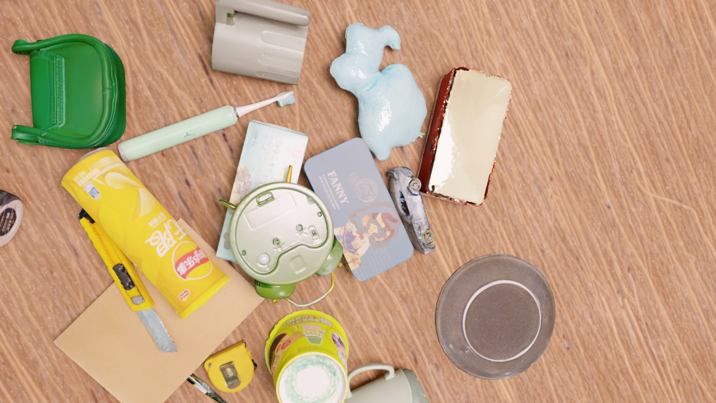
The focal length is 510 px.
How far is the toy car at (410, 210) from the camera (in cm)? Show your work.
Edges: (398, 166), (423, 254)
Actual size ≈ 11.8 cm
Apparent size = √((423 − 398)² + (254 − 166)²) = 91 px
Depth = focal length × actual size / apparent size = 510 × 11.8 / 91 = 66.1 cm
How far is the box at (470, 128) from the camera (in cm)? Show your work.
Edges: (479, 70), (447, 200)
Actual size ≈ 17.3 cm
Apparent size = √((479 − 447)² + (200 − 70)²) = 134 px
Depth = focal length × actual size / apparent size = 510 × 17.3 / 134 = 65.8 cm
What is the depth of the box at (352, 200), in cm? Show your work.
Edges: (331, 147), (388, 269)
Actual size ≈ 17.2 cm
Apparent size = √((388 − 331)² + (269 − 147)²) = 135 px
Depth = focal length × actual size / apparent size = 510 × 17.2 / 135 = 65.0 cm
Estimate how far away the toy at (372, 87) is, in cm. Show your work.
Edges: (351, 24), (409, 144)
Actual size ≈ 17.0 cm
Apparent size = √((409 − 351)² + (144 − 24)²) = 133 px
Depth = focal length × actual size / apparent size = 510 × 17.0 / 133 = 65.2 cm
